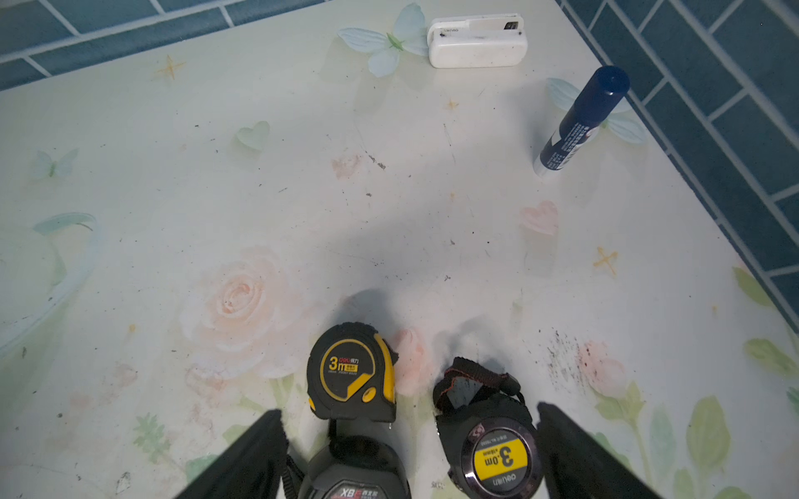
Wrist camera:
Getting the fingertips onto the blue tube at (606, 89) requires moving 5 inches to the right, 4 inches up and 6 inches forward.
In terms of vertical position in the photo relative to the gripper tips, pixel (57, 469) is further down.
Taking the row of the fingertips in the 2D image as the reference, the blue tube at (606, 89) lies above it.
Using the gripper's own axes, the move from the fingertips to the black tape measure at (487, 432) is 2 inches to the right, 3 inches down and 2 inches forward.
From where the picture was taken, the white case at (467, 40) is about 12 inches away.
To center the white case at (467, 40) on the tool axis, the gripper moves 3 inches to the right and 6 inches up.
